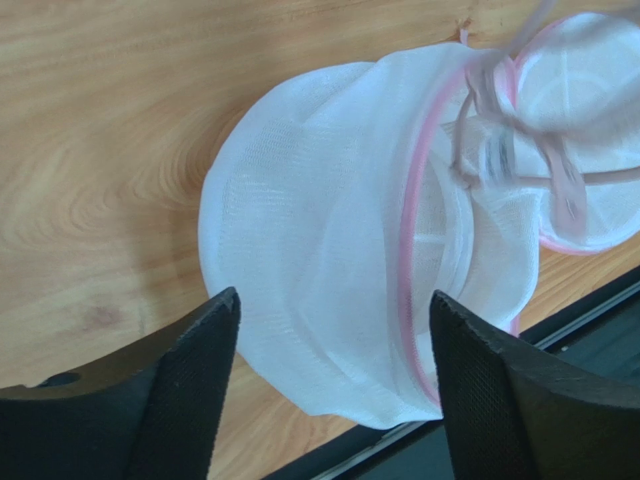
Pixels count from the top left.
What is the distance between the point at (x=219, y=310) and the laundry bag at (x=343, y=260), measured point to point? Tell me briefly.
About 9.3 cm, straight-line.

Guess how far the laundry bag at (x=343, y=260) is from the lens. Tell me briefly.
Maybe 20.7 cm.

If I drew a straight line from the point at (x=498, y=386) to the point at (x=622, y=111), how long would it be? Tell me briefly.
Straight line: 31.2 cm.

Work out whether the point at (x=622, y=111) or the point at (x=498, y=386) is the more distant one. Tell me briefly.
The point at (x=622, y=111) is further.

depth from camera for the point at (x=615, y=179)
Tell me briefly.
I'd say 29.9 cm.

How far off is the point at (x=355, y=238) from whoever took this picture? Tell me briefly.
Roughly 20.8 cm.

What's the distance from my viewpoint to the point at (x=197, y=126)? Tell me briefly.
Roughly 21.9 cm.

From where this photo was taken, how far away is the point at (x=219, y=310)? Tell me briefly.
Estimated at 12.3 cm.

